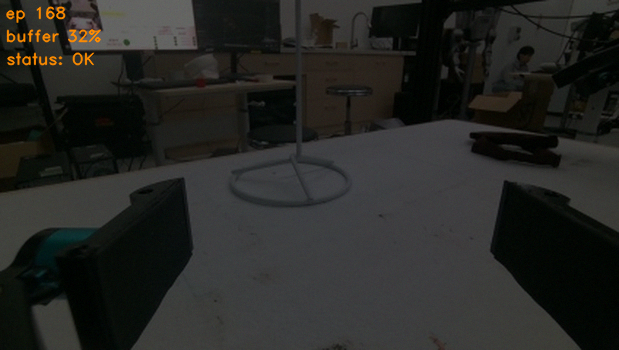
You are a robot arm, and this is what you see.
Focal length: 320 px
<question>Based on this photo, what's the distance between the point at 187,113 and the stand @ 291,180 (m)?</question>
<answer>2.26 metres</answer>
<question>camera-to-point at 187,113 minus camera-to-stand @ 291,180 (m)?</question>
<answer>2.02 metres</answer>
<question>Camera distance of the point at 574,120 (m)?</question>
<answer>3.77 metres</answer>
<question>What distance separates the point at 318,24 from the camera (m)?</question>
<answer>3.21 metres</answer>
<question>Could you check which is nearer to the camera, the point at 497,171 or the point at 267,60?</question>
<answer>the point at 497,171</answer>
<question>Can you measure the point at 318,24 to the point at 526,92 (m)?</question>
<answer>2.01 metres</answer>
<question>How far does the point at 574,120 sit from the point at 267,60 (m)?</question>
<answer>3.70 metres</answer>
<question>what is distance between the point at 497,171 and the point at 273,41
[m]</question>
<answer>1.85 metres</answer>
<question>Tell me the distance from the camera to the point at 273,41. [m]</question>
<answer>1.99 metres</answer>
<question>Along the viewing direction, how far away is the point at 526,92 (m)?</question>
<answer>2.12 metres</answer>
